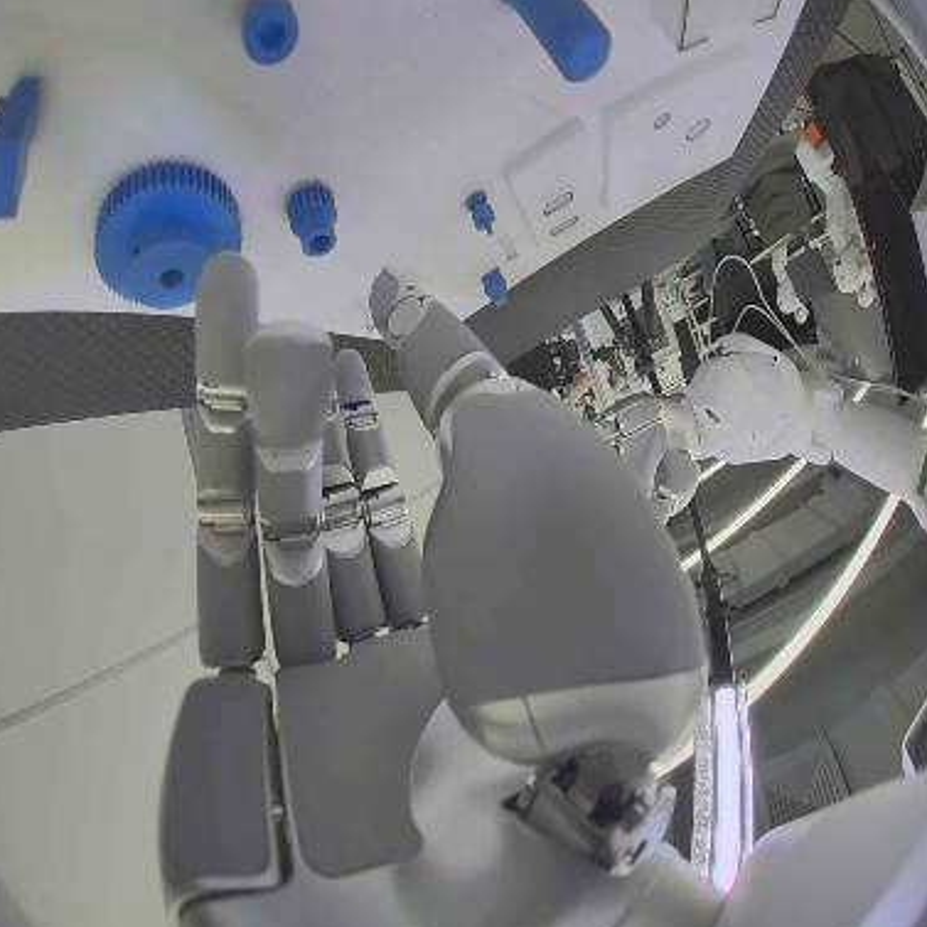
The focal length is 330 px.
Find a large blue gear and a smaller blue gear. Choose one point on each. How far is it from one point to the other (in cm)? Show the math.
Large blue gear: pixel (168, 237), depth ≈ 8.8 cm
Smaller blue gear: pixel (313, 215), depth ≈ 12.7 cm
Offset across the image ≈ 4.7 cm
Depth offset = 12.7 - 8.8 = 3.9 cm
Total distance = √(offset across the image² + depth offset²) = √(4.7² + 3.9²) = 6.1 cm
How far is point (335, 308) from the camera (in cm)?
23.2
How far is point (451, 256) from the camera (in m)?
0.244
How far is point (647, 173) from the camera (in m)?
0.217
